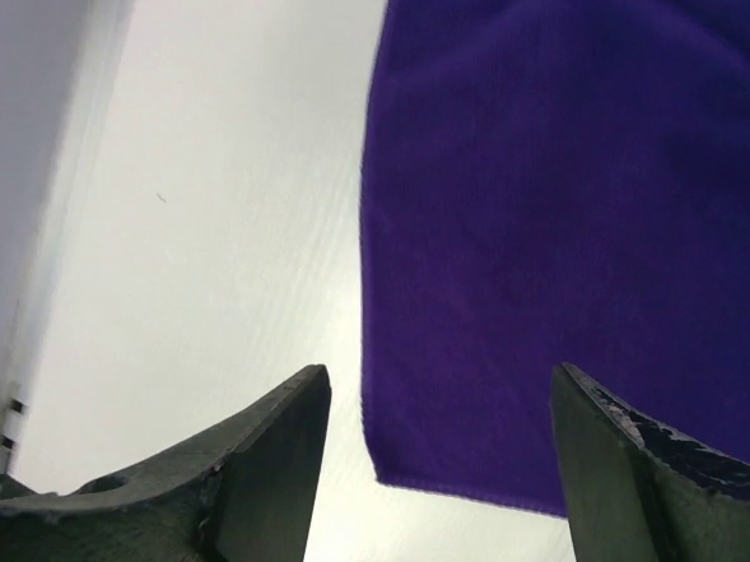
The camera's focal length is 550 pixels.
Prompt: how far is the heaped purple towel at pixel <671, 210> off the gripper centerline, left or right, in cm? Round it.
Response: The lateral offset of the heaped purple towel at pixel <671, 210> from the gripper fingertips is 10 centimetres right.

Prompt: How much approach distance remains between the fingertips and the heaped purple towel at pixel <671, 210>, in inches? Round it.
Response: Counting only the direction the gripper points, the heaped purple towel at pixel <671, 210> is ahead of the jaw tips by 4 inches.

